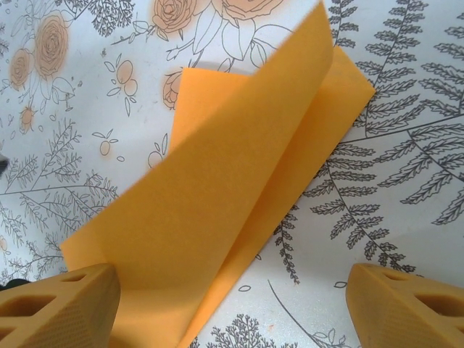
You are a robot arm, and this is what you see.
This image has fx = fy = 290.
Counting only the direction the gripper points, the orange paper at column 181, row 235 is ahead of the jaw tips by 6mm.
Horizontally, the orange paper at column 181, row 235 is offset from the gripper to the left.
